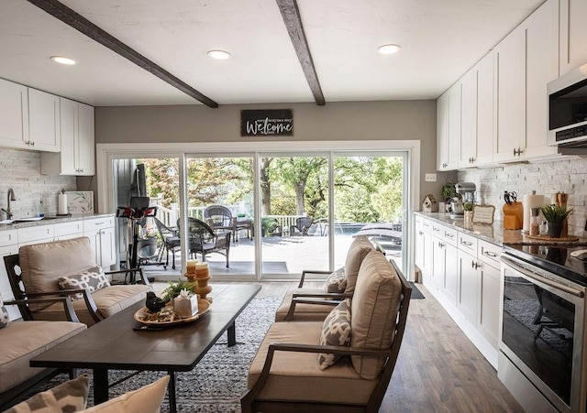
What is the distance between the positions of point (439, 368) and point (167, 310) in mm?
1943

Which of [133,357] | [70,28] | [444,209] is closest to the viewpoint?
[133,357]

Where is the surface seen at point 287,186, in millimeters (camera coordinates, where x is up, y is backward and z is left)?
(283, -5465, 84)

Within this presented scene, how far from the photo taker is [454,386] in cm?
254

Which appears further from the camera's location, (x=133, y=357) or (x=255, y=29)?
(x=255, y=29)

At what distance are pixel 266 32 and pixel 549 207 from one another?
91.5 inches

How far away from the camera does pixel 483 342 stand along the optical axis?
2.99 metres

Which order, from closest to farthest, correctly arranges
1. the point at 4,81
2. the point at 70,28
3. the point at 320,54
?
the point at 70,28 < the point at 320,54 < the point at 4,81

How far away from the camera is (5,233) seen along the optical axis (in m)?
3.61

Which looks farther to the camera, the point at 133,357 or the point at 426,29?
the point at 426,29

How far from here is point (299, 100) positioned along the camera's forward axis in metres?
5.14

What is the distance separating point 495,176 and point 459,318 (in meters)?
1.57

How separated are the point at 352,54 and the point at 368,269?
215 cm

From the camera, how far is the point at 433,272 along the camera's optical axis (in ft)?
14.4

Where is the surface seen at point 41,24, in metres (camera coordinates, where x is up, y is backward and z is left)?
(1.28, -2.73, 1.77)

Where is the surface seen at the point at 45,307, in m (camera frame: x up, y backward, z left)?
(-0.76, -2.95, 1.88)

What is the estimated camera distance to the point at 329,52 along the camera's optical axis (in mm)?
3354

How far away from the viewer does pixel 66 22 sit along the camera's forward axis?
8.64ft

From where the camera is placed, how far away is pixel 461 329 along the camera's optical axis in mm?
3516

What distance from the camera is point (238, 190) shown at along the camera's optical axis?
18.0 ft

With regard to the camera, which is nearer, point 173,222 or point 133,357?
point 133,357

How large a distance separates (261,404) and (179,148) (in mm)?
4201

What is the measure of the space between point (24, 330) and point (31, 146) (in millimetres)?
2755
